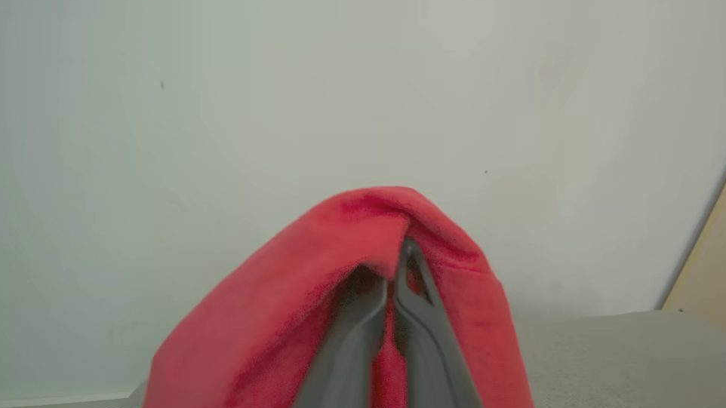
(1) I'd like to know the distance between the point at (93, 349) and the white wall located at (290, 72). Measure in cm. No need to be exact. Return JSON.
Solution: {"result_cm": 52}
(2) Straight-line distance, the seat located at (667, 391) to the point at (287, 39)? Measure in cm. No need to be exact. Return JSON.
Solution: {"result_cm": 66}
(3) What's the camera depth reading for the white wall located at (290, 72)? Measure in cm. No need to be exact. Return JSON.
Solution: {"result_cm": 53}
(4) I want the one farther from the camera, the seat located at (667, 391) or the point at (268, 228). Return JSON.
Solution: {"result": "point at (268, 228)"}
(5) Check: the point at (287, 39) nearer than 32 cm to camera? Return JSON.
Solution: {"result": false}
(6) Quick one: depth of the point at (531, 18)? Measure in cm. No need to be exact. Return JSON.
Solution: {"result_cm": 59}
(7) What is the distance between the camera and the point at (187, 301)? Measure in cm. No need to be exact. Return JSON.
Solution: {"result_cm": 60}
